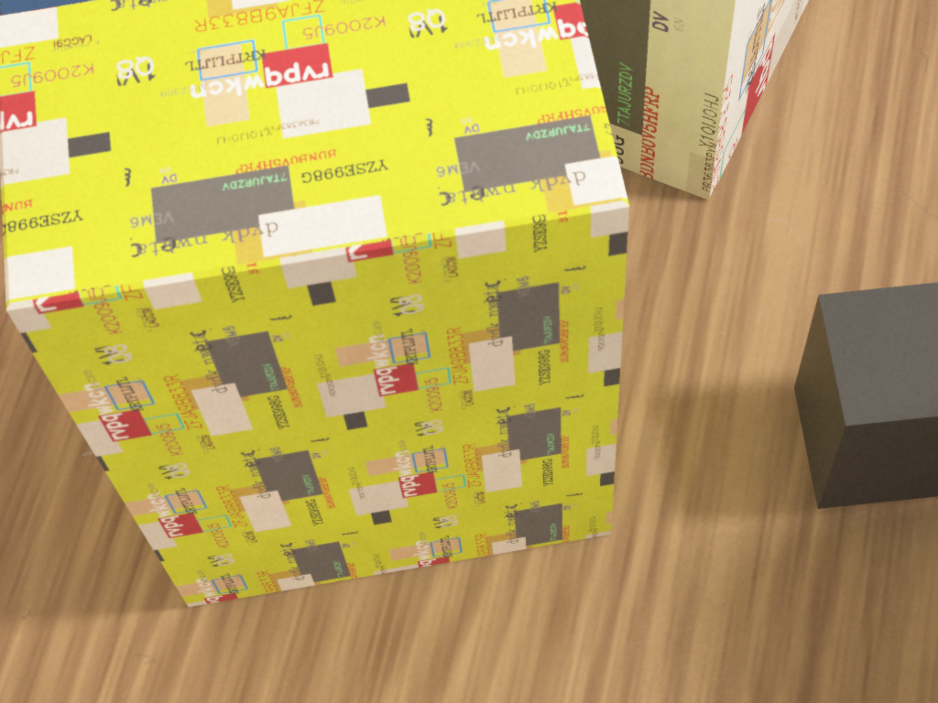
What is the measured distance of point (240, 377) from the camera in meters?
0.307

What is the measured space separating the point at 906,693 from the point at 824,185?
135 millimetres

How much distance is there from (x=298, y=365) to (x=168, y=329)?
1.10 inches

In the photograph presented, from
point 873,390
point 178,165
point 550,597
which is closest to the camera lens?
point 178,165

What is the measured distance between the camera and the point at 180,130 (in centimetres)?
28.7

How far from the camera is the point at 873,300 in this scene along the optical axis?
37.9 cm

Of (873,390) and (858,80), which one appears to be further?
(858,80)

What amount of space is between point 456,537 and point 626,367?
2.62 inches

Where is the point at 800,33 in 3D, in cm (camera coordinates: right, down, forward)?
(9.0, -8.7, 47.1)

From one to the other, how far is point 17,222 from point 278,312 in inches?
1.75

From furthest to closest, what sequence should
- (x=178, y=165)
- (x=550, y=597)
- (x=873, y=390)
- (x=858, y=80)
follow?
(x=858, y=80)
(x=550, y=597)
(x=873, y=390)
(x=178, y=165)

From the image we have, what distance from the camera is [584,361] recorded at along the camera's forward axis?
12.74 inches

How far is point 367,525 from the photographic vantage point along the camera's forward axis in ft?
1.240

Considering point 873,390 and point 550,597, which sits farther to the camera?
point 550,597

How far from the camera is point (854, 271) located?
0.436m

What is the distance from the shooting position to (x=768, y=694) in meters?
0.389

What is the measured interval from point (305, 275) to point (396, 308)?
2.1 centimetres

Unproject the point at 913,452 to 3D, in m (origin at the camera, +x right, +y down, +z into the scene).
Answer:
(0.098, 0.022, 0.382)

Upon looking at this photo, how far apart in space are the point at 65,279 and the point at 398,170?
0.056 m

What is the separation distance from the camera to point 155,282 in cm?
27.5

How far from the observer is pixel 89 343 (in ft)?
0.945

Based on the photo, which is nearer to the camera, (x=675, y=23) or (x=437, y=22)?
(x=437, y=22)

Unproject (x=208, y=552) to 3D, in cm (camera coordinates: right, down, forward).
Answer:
(-5.7, 4.4, 37.7)
